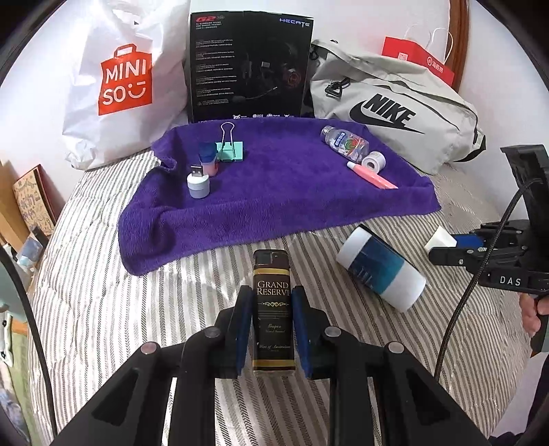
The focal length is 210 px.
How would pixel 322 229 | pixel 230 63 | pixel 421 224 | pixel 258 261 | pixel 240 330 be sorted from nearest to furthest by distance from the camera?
pixel 240 330, pixel 258 261, pixel 322 229, pixel 421 224, pixel 230 63

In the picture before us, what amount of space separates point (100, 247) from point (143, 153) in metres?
0.199

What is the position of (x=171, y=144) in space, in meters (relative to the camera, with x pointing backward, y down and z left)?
(-0.232, -0.122, 0.130)

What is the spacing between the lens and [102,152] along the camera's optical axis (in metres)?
0.237

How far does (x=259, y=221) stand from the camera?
0.173 meters

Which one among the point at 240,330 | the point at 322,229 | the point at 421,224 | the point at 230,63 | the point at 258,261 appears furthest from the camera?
the point at 230,63

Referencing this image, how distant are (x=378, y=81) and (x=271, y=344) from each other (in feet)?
1.490

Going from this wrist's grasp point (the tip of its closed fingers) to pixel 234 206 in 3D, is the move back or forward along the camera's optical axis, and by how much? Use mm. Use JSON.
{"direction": "forward", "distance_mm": 31}

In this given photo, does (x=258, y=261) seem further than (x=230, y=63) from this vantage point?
No

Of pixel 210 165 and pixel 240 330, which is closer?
pixel 240 330

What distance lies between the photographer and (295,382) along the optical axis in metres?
0.114

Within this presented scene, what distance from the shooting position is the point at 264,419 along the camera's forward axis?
0.096m

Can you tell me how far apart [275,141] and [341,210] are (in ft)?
0.604

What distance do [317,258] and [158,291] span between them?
137mm

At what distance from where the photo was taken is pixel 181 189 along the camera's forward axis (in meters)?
0.215

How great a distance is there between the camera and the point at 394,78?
0.268 meters

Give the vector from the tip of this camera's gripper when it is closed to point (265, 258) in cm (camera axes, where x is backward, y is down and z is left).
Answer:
(-0.1, -2.2, 0.3)

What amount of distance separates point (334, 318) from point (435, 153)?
1.213 feet

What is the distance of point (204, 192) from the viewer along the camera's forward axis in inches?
8.20

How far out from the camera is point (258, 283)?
0.120 metres

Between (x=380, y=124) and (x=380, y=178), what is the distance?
0.149 metres

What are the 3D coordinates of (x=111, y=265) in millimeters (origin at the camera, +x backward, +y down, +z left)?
(-158, 26, 152)

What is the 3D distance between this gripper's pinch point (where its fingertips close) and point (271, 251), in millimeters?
27

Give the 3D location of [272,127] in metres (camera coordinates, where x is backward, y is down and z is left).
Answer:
(-0.306, -0.177, -0.003)

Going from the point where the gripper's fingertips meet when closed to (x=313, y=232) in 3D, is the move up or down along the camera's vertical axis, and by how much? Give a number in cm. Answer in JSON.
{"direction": "up", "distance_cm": 4.0}

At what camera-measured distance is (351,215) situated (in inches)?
7.89

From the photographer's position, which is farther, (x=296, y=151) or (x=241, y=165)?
(x=296, y=151)
